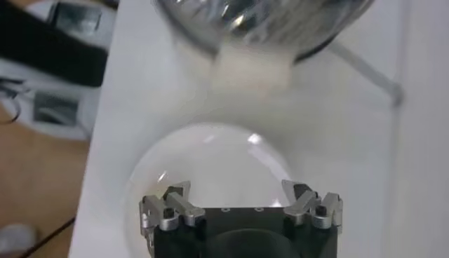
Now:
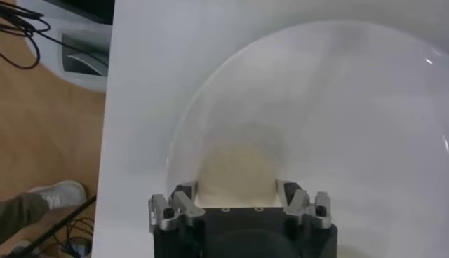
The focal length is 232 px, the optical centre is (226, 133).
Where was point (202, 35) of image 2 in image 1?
[146, 126]
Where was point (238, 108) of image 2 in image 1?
[164, 165]
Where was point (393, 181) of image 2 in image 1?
[247, 203]
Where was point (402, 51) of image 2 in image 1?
[242, 139]
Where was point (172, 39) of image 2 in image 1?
[129, 127]
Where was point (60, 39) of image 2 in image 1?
[34, 97]
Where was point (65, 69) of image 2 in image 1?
[35, 119]
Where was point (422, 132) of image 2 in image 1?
[259, 177]
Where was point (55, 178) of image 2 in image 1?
[4, 222]
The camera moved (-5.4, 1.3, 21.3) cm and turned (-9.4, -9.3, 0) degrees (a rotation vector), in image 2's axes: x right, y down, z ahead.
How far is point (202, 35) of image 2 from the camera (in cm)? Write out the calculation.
In image 1: (146, 126)
Lens distortion: small
With the camera's turn undone = (146, 126) rotated by (9.4, 9.3, 0) degrees = (185, 88)
Parallax in y = 88 − 35 = 53 px
Pixels from centre = 88 − 133 = -45 px
Depth = (focal length × move down − pixels from centre × move ahead) / parallax = (232 × 1.3 − (-45) × 21.3) / 53 = (301.6 − (-958.5)) / 53 = 1260.1 / 53 = 23.8 cm
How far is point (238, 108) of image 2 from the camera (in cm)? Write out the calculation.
In image 1: (164, 165)
Lens distortion: small
With the camera's turn undone = (164, 165) rotated by (9.4, 9.3, 0) degrees = (203, 126)
Parallax in x = 203 − 238 = -35 px
Pixels from centre = 203 − 226 = -23 px
Depth = (focal length × move right − pixels from centre × move ahead) / parallax = (232 × (-5.4) − (-23) × 21.3) / (-35) = (-1252.8 − (-489.9)) / (-35) = -762.9 / (-35) = 21.8 cm
